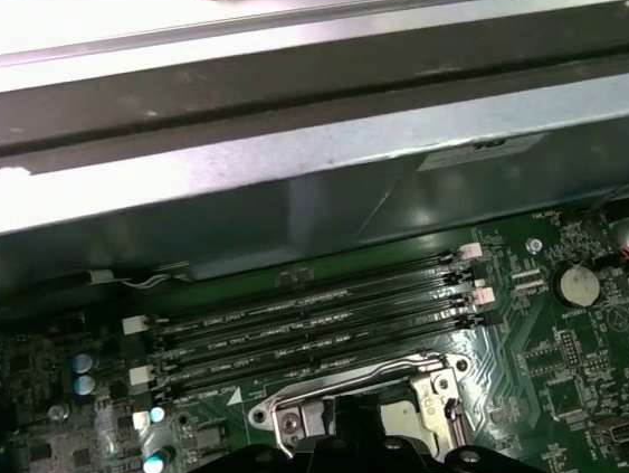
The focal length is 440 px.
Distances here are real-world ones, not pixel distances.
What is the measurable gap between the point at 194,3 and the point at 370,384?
22.8cm

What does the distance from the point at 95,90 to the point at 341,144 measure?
3.4cm

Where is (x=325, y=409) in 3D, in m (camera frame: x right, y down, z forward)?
(0.005, 0.075, 0.191)

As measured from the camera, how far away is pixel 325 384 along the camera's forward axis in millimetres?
197

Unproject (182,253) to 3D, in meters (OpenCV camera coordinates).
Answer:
(-0.045, 0.006, 0.154)

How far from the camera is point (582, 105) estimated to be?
0.065m

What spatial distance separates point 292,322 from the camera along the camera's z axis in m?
0.203

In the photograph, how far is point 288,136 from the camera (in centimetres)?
6.1

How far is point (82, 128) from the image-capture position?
59mm

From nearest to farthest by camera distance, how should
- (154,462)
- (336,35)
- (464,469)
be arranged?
(464,469) < (154,462) < (336,35)

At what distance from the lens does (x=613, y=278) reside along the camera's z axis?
21.7cm

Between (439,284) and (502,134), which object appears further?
(439,284)

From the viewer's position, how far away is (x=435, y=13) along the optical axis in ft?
0.862

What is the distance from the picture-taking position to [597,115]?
0.065 m

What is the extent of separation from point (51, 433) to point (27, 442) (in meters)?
0.010

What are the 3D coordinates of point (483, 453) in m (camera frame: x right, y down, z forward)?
(0.042, 0.054, 0.108)

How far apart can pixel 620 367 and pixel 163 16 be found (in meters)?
0.304

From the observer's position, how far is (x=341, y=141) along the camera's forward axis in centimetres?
6.2

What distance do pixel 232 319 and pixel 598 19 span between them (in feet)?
0.567

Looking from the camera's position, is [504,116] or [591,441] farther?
[591,441]

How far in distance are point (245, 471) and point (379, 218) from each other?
3.61 inches

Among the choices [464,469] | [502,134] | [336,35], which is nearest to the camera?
[502,134]
